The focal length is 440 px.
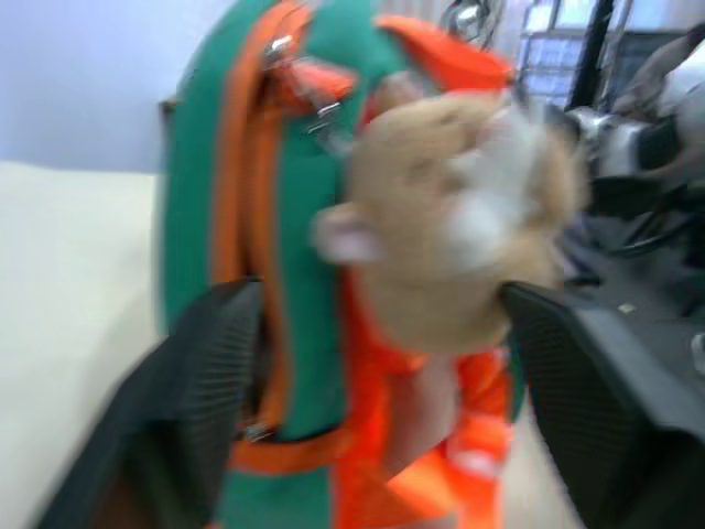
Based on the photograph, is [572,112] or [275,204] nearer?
[275,204]

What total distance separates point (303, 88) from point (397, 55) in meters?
0.057

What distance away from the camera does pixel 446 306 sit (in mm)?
112

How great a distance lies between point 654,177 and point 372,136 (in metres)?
0.351

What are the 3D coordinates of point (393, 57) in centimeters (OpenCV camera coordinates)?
(1.6, -7.8, 16.3)

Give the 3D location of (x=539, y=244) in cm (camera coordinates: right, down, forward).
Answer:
(4.9, -0.6, 11.4)

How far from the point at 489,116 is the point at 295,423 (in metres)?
0.111

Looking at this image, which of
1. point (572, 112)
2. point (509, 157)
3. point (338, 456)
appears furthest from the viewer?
point (572, 112)

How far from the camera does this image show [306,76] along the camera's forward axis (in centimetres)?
13.0

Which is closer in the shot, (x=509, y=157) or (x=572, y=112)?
(x=509, y=157)

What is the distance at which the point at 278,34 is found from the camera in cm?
13.9

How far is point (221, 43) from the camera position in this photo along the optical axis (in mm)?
138

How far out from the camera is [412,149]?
0.111 metres

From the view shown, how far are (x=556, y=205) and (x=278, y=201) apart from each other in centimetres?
7.8

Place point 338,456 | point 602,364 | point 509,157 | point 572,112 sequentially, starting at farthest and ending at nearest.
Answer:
1. point 572,112
2. point 338,456
3. point 509,157
4. point 602,364

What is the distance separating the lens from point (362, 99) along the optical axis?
5.54 inches

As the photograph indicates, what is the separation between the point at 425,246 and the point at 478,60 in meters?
0.124

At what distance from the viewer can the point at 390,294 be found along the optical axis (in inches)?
4.59

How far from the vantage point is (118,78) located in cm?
82.9

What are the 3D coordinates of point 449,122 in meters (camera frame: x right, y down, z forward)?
(0.025, -0.037, 0.113)

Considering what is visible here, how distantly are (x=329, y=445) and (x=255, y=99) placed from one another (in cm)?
11.7

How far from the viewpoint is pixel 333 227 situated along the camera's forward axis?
12.0cm

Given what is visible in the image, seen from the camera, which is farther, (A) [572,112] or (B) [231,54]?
(A) [572,112]
